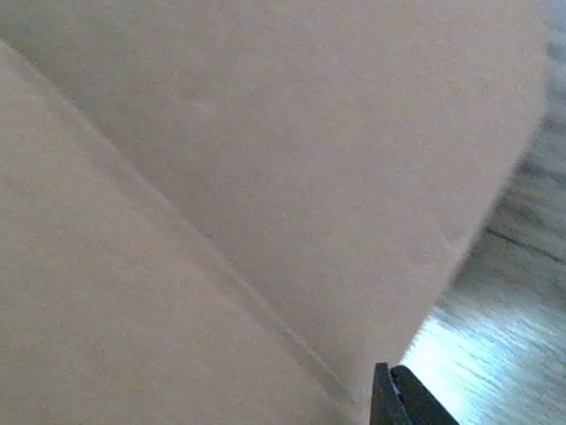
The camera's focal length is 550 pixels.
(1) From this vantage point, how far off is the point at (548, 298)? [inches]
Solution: 6.2 in
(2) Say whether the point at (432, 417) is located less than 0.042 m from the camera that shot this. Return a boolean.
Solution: False
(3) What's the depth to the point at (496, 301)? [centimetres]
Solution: 16.8 cm
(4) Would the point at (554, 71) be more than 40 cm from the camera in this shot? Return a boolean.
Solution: False
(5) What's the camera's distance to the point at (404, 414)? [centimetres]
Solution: 7.5 cm
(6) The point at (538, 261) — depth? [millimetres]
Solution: 162 mm
